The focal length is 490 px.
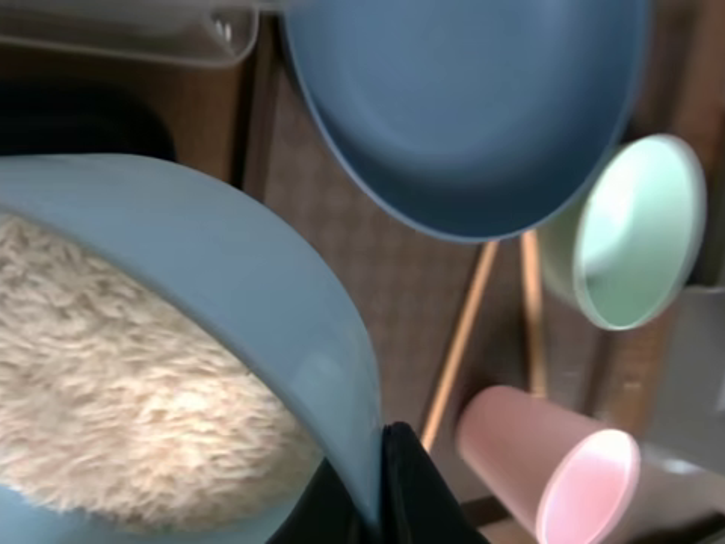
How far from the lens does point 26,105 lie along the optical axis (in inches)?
7.06

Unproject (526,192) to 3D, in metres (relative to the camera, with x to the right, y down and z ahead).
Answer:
(0.088, -0.043, 0.263)

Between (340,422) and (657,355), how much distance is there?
451 mm

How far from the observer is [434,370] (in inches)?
11.98

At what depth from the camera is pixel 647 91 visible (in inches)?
13.37

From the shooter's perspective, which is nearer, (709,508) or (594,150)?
(594,150)

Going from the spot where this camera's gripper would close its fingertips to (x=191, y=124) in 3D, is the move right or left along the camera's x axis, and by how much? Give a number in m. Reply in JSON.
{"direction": "left", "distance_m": 0.074}

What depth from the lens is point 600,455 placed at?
283mm

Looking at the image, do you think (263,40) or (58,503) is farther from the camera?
(263,40)

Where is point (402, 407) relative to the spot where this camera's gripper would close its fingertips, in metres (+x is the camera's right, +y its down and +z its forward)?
(0.024, 0.048, 0.202)

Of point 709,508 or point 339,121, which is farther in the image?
point 709,508

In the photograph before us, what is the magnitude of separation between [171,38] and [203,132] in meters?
0.04

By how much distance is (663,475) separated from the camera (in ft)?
1.59

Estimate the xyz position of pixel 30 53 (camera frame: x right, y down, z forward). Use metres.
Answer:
(-0.119, -0.078, 0.177)

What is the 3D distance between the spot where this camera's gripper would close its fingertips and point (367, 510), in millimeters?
30

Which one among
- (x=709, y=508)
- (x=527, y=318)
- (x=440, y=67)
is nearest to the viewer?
(x=440, y=67)

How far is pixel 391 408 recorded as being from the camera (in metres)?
0.29

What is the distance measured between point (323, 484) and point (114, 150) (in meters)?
0.17

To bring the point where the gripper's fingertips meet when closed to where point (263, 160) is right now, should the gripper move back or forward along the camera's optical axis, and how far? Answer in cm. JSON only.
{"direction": "forward", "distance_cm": 13.0}

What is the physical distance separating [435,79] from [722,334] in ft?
1.08

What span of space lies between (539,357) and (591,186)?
0.13 meters

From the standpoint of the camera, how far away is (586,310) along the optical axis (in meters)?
0.29

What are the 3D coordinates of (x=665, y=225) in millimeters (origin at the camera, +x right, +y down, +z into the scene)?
(208, -32, 331)

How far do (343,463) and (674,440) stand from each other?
0.47 meters

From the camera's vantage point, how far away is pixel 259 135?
0.726 ft

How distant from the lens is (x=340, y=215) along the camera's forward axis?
250 mm

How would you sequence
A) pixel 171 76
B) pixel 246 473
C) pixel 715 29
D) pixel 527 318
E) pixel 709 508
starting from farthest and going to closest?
pixel 709 508, pixel 715 29, pixel 527 318, pixel 171 76, pixel 246 473
